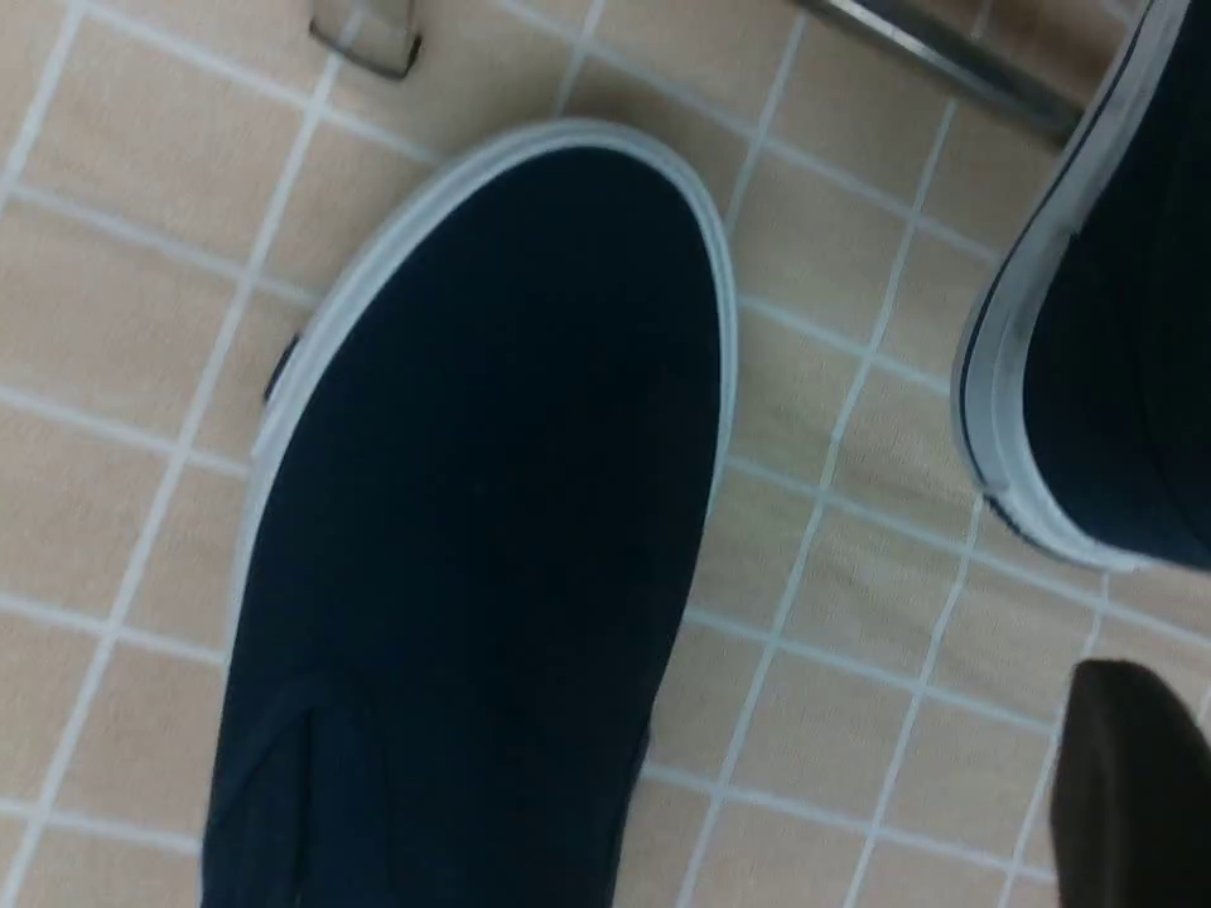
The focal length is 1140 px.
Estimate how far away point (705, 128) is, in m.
0.291
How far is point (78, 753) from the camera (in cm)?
24.6
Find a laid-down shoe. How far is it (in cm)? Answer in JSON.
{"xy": [492, 443], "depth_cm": 24.6}
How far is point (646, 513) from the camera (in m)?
0.262
